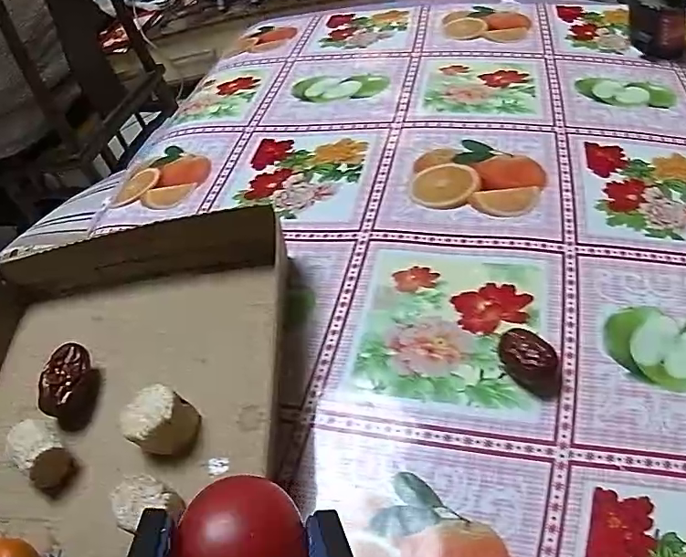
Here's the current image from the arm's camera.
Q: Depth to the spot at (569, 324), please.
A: about 0.270 m
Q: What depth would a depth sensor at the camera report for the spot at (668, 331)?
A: about 0.254 m
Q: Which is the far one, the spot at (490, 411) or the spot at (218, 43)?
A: the spot at (218, 43)
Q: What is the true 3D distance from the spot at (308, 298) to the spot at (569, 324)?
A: about 0.144 m
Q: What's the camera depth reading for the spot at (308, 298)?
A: about 0.319 m
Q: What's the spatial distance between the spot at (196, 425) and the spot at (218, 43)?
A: about 2.178 m
